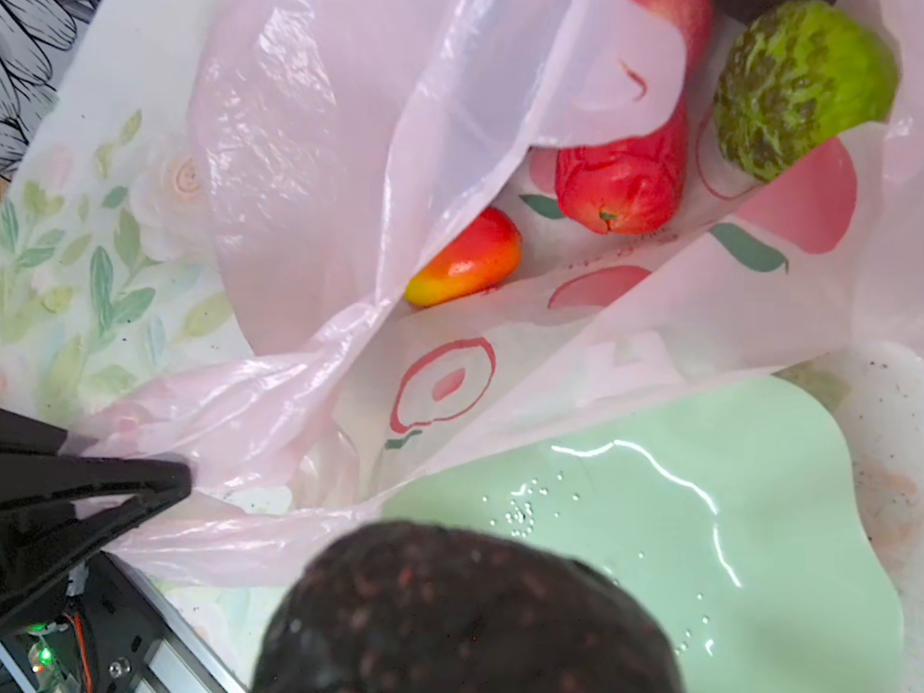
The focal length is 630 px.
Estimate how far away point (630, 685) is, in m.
0.07
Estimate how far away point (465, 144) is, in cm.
16.5
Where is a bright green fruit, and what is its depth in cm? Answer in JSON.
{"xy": [808, 80], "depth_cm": 26.6}
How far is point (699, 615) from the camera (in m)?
0.31
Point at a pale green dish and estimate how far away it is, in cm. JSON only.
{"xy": [702, 496], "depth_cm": 30.8}
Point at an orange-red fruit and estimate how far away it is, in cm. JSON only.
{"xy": [477, 260], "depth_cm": 33.5}
